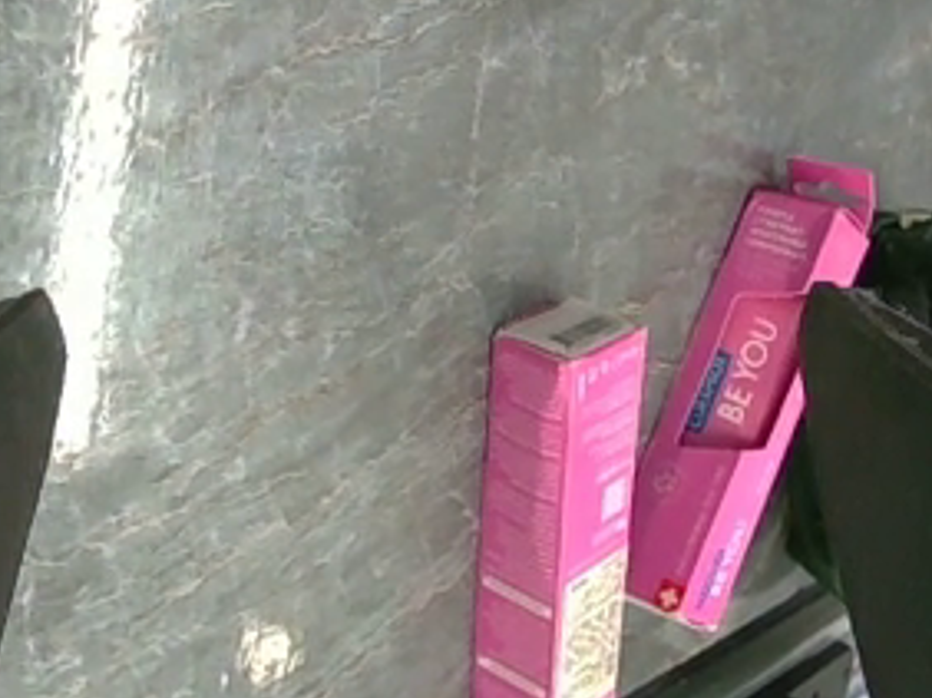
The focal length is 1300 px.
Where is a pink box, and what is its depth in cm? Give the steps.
Location: (735, 401)
Endpoints: (655, 608), (827, 167)
Size in the image = √((827 - 655)² + (608 - 167)²) = 473 px
Actual size ≈ 17.9 cm
Depth = focal length × actual size / size in the image = 1300 × 17.9 / 473 = 49.2 cm
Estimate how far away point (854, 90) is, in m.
0.561
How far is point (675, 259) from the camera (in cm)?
47.0
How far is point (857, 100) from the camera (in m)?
0.566
